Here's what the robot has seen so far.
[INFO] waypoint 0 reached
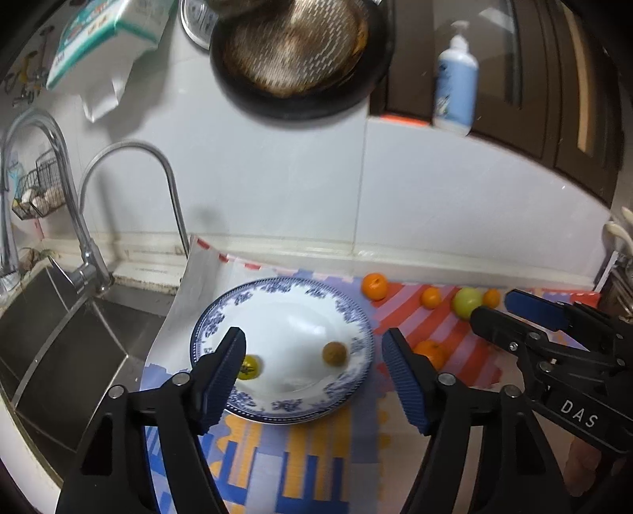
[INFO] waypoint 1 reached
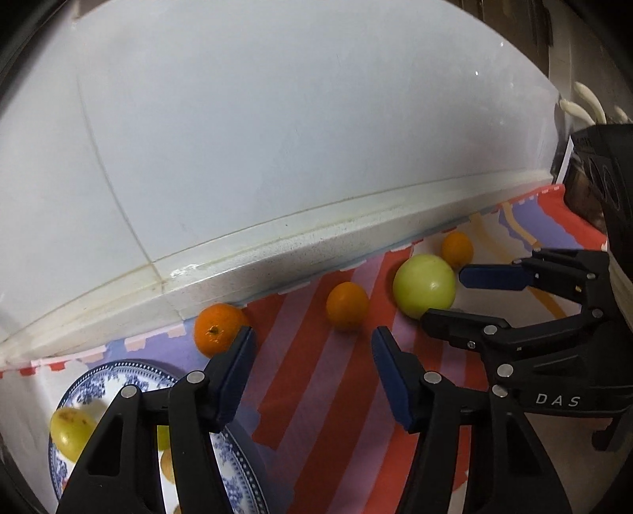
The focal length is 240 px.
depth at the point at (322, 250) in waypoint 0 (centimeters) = 37.6
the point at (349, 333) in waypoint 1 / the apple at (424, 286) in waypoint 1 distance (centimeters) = 6.4
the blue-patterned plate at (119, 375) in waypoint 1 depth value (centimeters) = 13.4
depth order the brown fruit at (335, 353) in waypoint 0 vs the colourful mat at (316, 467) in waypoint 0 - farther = brown fruit
